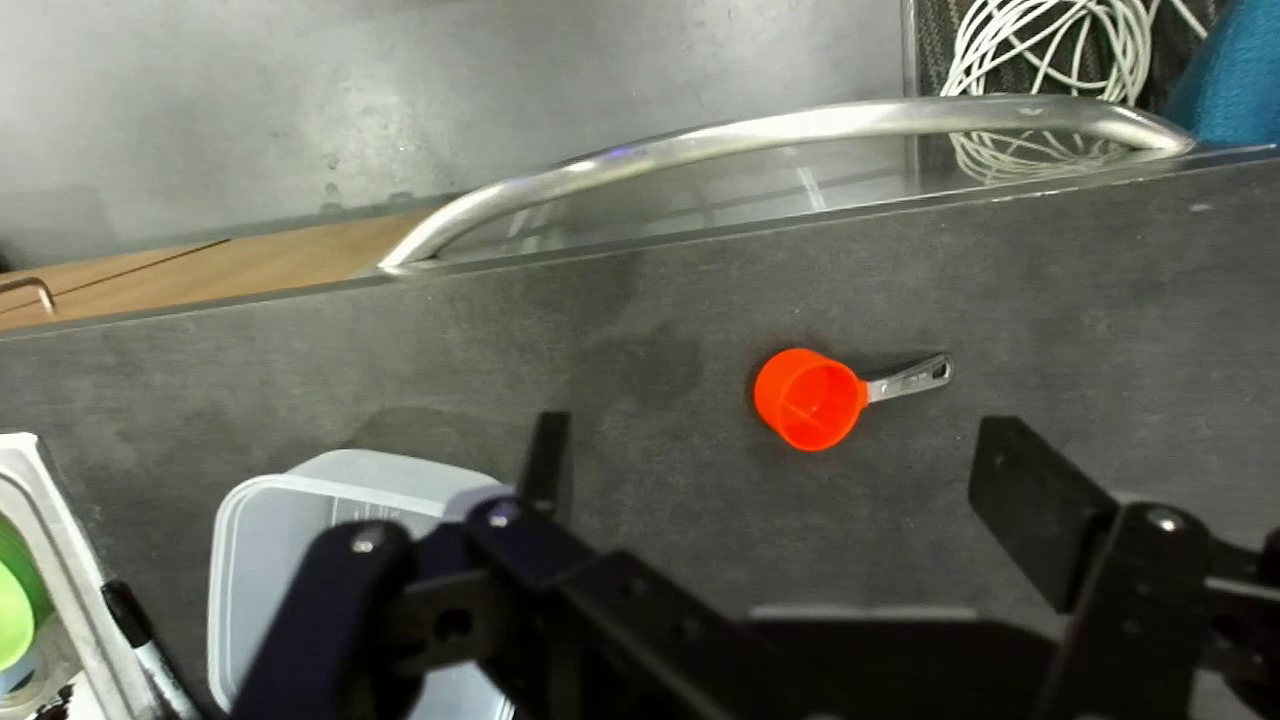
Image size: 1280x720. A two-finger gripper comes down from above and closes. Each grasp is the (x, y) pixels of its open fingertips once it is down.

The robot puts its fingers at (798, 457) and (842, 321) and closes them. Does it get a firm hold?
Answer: Yes

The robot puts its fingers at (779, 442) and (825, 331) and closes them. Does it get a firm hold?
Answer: Yes

